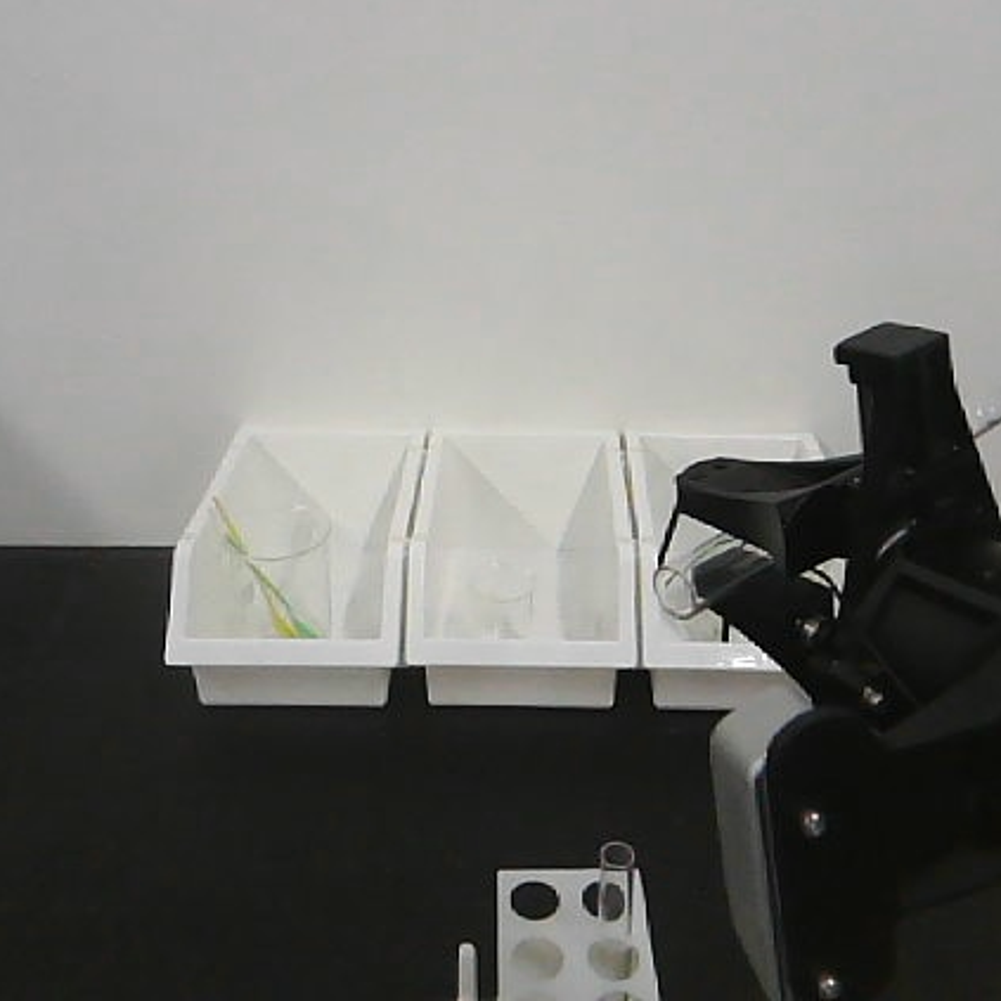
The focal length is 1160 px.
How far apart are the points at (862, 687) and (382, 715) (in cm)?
57.0
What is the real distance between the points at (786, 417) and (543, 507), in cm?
21.2
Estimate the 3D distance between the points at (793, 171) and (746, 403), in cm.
18.7
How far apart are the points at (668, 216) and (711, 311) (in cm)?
8.3
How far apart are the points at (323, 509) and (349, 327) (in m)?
0.158
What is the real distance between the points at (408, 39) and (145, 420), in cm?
37.5
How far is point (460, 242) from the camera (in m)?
0.895
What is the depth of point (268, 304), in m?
0.910
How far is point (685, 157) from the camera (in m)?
0.863
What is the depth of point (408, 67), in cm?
83.9
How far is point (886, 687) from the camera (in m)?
0.280
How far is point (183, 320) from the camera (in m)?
0.919
